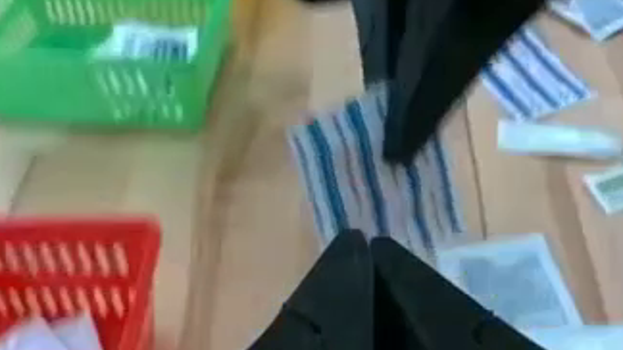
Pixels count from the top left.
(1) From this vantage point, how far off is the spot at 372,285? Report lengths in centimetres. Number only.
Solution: 8.6
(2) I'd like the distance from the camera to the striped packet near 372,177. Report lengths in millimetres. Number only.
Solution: 195
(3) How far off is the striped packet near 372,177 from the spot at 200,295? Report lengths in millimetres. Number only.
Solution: 112
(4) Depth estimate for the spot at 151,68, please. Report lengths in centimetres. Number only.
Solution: 30.0
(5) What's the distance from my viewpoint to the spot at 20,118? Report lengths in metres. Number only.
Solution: 0.342
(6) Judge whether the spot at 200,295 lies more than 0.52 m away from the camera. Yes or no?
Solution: No.
